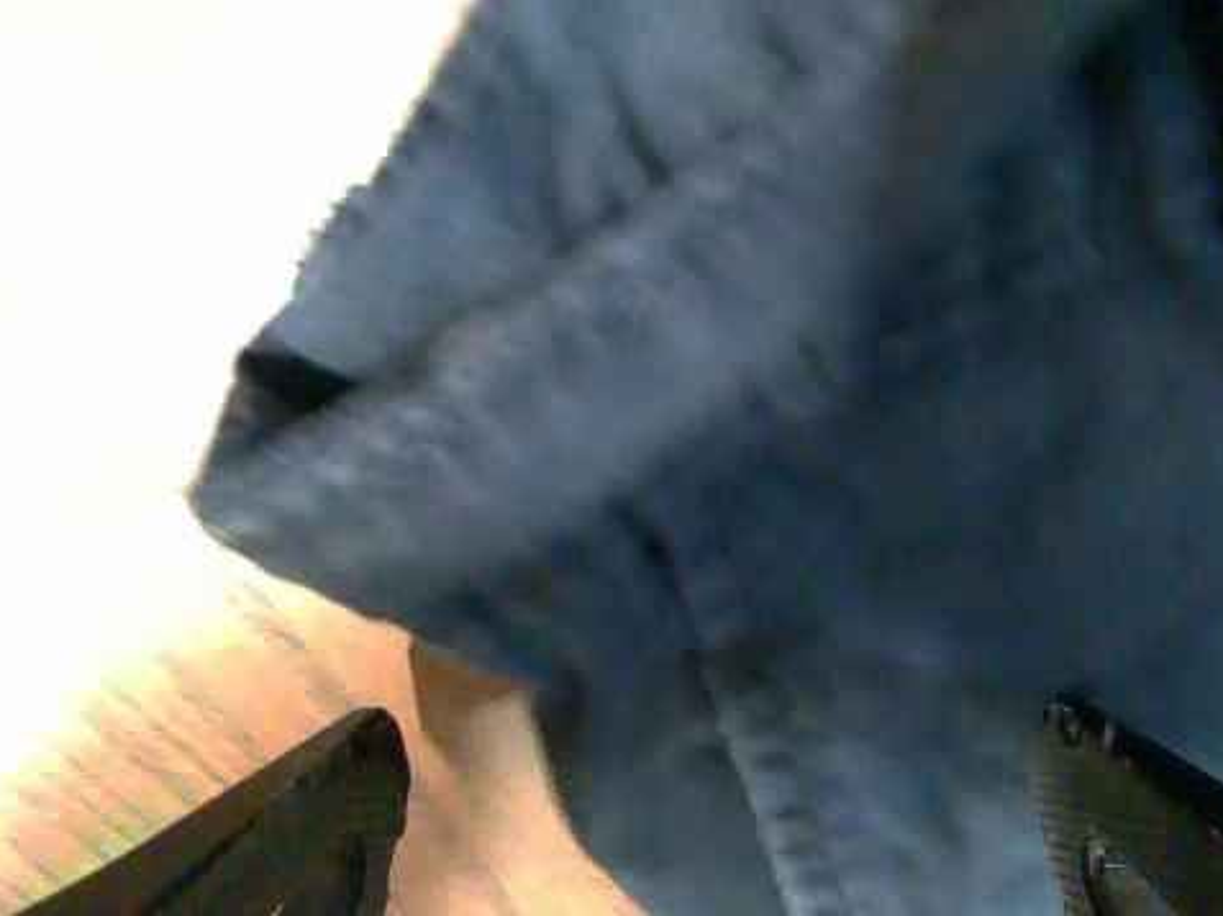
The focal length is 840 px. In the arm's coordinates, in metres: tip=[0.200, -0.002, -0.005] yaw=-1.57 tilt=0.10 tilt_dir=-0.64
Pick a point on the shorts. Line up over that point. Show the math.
Shorts: pixel (924, 432)
Spot straight below the gripper: (709, 700)
Gap right in the image ~ 0.023 m
Gap up in the image ~ 0.036 m
Image right, in the arm's axes = (cos(yaw), sin(yaw)) = (cos(-1.57), sin(-1.57)) = (0.001, -1.000)
Image up, in the arm's axes = (-sin(yaw), cos(yaw)) = (1.000, 0.001)
Move = gap right * image right + gap up * image up = 0.023 * (0.001, -1.000) + 0.036 * (1.000, 0.001) = (0.036, -0.023) m
Goal = tip + move = (0.200, -0.002) + (0.036, -0.023) = (0.236, -0.025) m
Distance to move = sqrt(0.036**2 + (-0.023)**2) = 0.043 m
Lined up already (within 0.02 m)? 0.043 >= 0.02, so no
